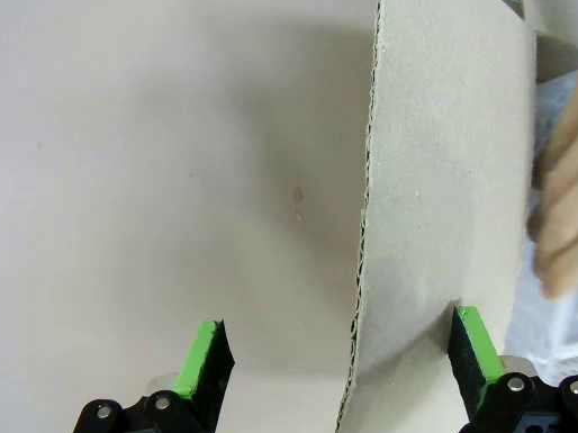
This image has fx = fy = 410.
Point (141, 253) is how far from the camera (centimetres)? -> 27.3 centimeters
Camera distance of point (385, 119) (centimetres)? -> 10.1 centimeters
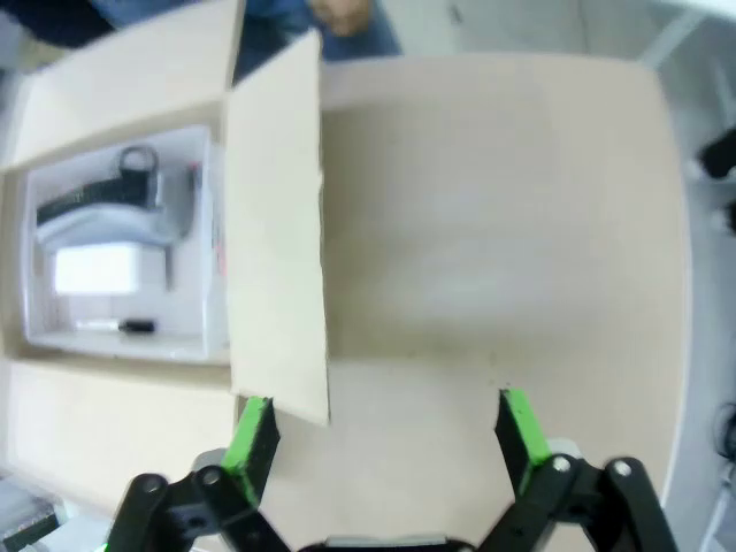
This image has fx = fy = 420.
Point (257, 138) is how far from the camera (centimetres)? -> 27.3 centimeters
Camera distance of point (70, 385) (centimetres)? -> 35.9 centimeters
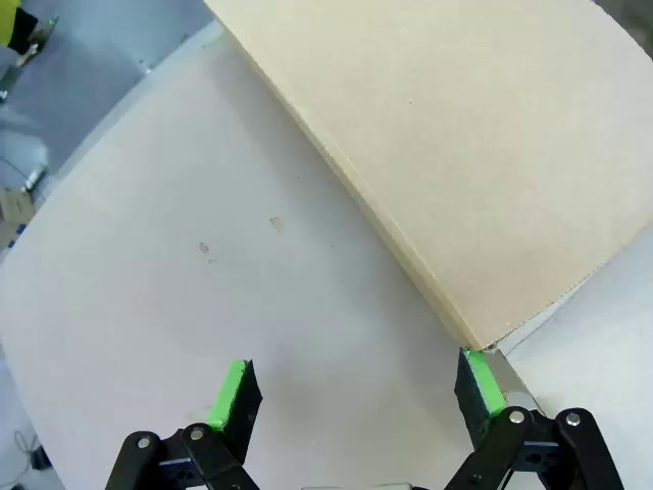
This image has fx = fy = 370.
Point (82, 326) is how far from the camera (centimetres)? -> 28.7 centimeters
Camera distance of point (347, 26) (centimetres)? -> 14.4 centimeters
